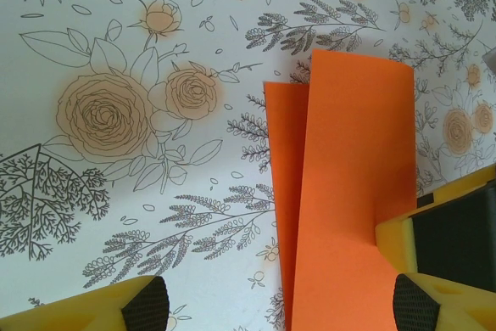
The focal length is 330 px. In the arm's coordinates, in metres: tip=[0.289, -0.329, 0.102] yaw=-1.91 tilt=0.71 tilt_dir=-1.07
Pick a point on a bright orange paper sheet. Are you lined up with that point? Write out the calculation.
Bright orange paper sheet: pixel (287, 99)
Spot straight below the gripper: (195, 245)
Gap right in the picture ≈ 0.053 m
Gap up in the picture ≈ 0.080 m
Picture right, in the arm's axes = (cos(yaw), sin(yaw)) = (cos(-1.91), sin(-1.91)) = (-0.333, -0.943)
Picture up, in the arm's axes = (-sin(yaw), cos(yaw)) = (0.943, -0.333)
Move = gap right * picture right + gap up * picture up = 0.053 * (-0.333, -0.943) + 0.080 * (0.943, -0.333) = (0.058, -0.077) m
Goal = tip + move = (0.289, -0.329) + (0.058, -0.077) = (0.347, -0.406) m
Distance to move = sqrt(0.058^2 + (-0.077)^2) = 0.096 m
Lined up (within 0.02 m)? 0.096 >= 0.02, so no
